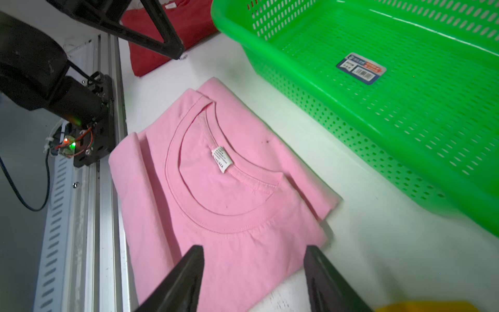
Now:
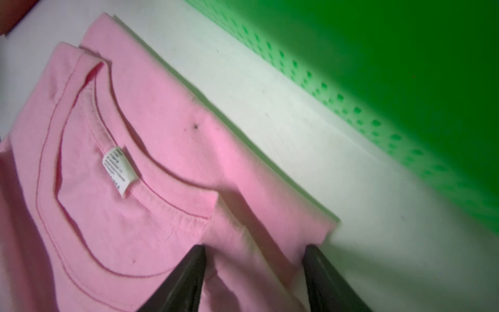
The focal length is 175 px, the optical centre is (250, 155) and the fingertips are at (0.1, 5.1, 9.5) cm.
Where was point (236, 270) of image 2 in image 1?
[290, 211]
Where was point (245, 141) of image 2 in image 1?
[294, 153]
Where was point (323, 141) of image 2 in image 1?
[336, 158]
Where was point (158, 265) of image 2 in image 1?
[241, 210]
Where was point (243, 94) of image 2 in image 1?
[293, 129]
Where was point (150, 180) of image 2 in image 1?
[240, 165]
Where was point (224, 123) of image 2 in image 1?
[283, 142]
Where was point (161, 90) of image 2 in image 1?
[246, 121]
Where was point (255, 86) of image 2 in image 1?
[301, 126]
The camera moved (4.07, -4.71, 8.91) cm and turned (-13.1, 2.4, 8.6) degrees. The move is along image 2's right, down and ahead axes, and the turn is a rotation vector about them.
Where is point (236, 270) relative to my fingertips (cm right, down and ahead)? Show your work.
In image 1: (290, 211)
Lens distortion: small
Corrected for the turn = (290, 211) rotated by (13.1, -2.4, -8.6) degrees = (285, 163)
Parallax in y = 163 - 270 = -107 px
Pixels from centre = 163 - 155 = 8 px
Depth = (focal length · move down - pixels from centre · move ahead) / parallax = (175 · (-4.71) - 8 · 8.91) / (-107) = (-824.25 - 71.28) / (-107) = -895.53 / (-107) = 8.4 cm
Right of the camera ≈ -0.7 cm
Down from the camera ≈ 5.1 cm
Offset = (right, down, depth) - fingertips = (-0.7, 5.1, 8.4) - (0.1, 5.1, 9.5) = (-0.8, 0.0, -1.1) cm
Is that point where the fingertips would close? yes
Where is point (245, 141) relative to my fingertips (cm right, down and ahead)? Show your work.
In image 1: (294, 153)
Lens distortion: small
Corrected for the turn = (294, 153) rotated by (13.1, -2.4, -8.6) degrees = (284, 106)
Parallax in x = 284 - 245 = 39 px
Pixels from centre = 284 - 250 = 34 px
Depth = (focal length · move right - pixels from centre · move ahead) / parallax = (175 · 4.07 - 34 · 8.91) / 39 = (712.25 - 302.94) / 39 = 409.31 / 39 = 10.5 cm
Right of the camera = (x - centre x) · depth / focal length = (245 - 250) · 10.5 / 175 = -0.3 cm
Down from the camera = (y - centre y) · depth / focal length = (141 - 155) · 10.5 / 175 = -0.8 cm
Offset = (right, down, depth) - fingertips = (-0.3, -0.8, 10.5) - (0.1, 5.1, 9.5) = (-0.4, -5.9, 1.0) cm
Is that point where the fingertips would close? no
